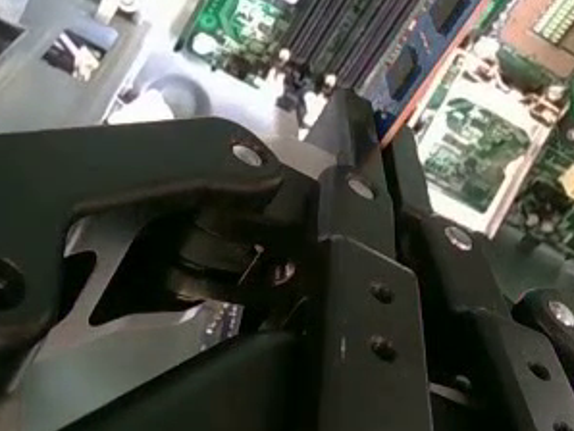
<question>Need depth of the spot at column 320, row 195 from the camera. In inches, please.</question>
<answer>4.6 inches</answer>
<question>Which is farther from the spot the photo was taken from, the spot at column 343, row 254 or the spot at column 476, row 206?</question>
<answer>the spot at column 476, row 206</answer>
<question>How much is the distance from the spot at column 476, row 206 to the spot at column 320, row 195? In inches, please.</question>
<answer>8.3 inches</answer>
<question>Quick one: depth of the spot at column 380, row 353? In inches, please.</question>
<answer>3.3 inches</answer>
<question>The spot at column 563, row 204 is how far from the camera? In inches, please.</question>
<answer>12.8 inches</answer>
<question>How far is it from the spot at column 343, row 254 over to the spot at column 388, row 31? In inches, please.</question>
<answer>7.9 inches</answer>
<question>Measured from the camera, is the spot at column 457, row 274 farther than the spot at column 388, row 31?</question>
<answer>no</answer>
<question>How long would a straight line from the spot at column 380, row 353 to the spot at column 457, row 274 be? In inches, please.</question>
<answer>1.4 inches</answer>
